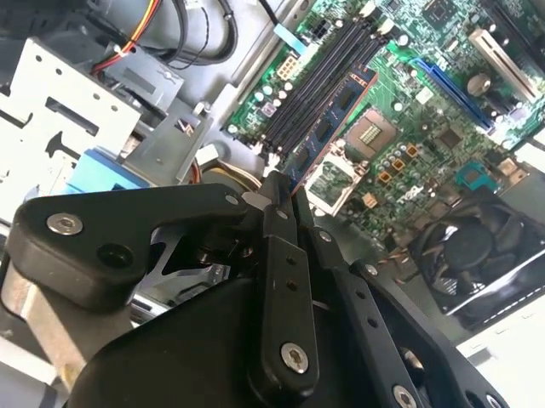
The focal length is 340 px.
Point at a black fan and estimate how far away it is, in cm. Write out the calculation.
Position in the image: (483, 238)
Endpoints: (429, 286), (536, 223)
Size in the image = √((536 - 429)² + (286 - 223)²) = 124 px
Real size ≈ 9.4 cm
Distance from the camera = focal length · real size / size in the image = 340 · 9.4 / 124 = 25.8 cm
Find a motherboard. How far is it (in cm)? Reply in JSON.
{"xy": [385, 155], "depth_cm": 34.4}
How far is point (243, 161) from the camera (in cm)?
36.0
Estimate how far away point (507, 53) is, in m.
0.29
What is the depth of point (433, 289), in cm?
28.8
